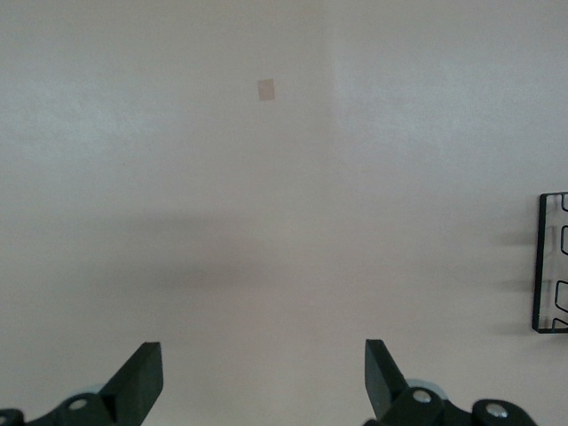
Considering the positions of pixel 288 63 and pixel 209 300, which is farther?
pixel 209 300

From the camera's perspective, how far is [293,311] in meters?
0.575

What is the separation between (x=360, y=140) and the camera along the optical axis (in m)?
0.524

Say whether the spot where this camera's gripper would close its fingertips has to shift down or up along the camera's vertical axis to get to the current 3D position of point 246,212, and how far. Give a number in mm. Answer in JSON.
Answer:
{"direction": "up", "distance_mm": 69}

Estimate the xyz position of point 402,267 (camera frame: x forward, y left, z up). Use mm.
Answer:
(554, -186, -82)

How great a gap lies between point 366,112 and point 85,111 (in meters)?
0.437

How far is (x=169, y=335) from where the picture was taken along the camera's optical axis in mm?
592

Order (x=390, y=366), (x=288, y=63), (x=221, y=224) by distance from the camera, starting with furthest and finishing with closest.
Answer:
(x=221, y=224) > (x=288, y=63) > (x=390, y=366)

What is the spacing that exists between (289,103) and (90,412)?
48.3cm

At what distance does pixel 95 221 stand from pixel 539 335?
2.479ft

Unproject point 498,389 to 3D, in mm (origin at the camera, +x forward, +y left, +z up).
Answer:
(581, -361, -294)

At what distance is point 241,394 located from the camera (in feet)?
1.986

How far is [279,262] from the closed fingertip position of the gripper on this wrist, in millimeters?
398

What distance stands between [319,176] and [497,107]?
11.12 inches

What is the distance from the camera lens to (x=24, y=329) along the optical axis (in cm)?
60.3

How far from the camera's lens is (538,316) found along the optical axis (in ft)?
1.817

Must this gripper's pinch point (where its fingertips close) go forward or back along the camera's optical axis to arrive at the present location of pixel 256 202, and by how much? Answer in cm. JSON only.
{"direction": "forward", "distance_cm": 38.3}

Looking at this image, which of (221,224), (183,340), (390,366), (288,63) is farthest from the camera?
(183,340)

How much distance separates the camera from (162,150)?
1.774ft

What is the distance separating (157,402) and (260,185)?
43.6 centimetres

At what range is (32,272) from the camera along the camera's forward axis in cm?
58.4

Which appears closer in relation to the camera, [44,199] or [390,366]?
[390,366]

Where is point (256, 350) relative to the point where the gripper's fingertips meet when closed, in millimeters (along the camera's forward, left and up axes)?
(425, 43, -167)

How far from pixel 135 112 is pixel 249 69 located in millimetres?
190

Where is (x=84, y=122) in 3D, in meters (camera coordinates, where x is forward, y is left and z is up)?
(0.539, 0.319, 0.148)

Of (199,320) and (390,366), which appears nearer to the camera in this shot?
(390,366)

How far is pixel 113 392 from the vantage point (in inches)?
4.47
